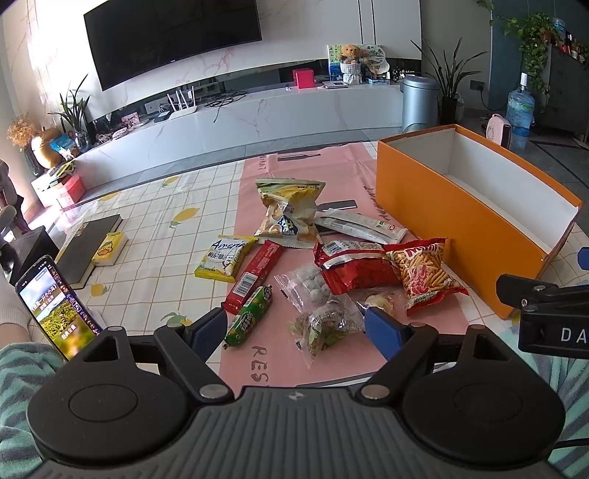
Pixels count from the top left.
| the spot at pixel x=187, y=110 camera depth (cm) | 161.7 |
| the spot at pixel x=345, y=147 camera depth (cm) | 63.2 |
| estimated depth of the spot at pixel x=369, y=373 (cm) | 25.7 |
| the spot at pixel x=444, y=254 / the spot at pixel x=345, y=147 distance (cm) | 39.1 |
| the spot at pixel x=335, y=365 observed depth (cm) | 27.0 |
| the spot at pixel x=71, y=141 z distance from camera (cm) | 151.6 |
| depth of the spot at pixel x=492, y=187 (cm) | 42.0 |
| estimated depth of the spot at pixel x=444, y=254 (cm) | 34.5 |
